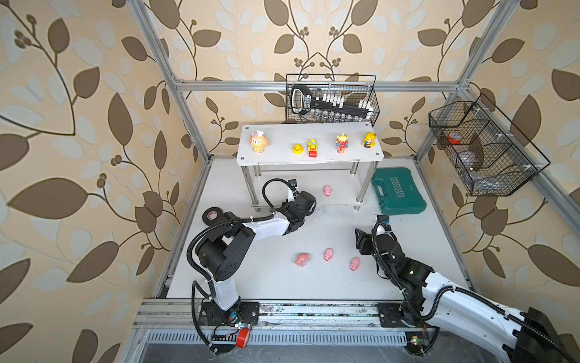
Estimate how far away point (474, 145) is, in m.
0.823
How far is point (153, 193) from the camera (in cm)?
83.4
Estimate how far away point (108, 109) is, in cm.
63.8
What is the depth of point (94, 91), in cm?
59.8
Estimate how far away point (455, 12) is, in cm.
74.9
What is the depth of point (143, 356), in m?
0.690
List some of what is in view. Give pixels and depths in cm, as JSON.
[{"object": "alien figure toy", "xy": [342, 142], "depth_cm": 71.9}, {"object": "large pink pig toy", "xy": [303, 259], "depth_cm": 82.8}, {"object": "yellow rubber duck", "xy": [298, 148], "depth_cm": 73.9}, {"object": "yellow red toy car", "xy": [312, 144], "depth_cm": 75.0}, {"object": "yellow bear toy", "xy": [369, 141], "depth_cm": 76.0}, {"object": "orange cat toy", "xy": [258, 142], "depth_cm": 72.5}]
